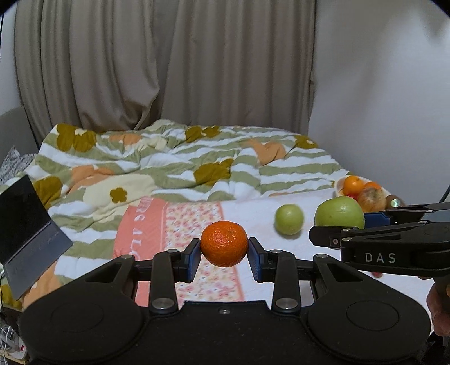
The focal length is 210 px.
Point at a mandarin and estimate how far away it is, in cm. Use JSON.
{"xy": [224, 243], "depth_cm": 13.2}
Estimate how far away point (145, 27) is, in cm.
86.5
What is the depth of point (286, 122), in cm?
157.4
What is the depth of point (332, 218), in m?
0.171
